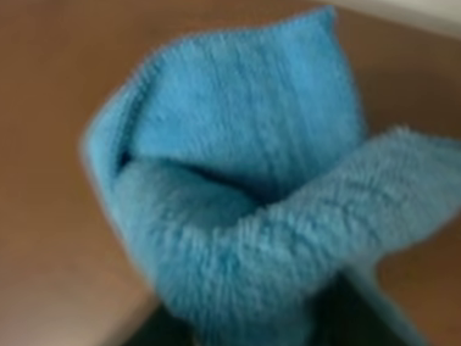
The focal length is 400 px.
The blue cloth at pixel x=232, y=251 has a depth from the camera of 9 cm.
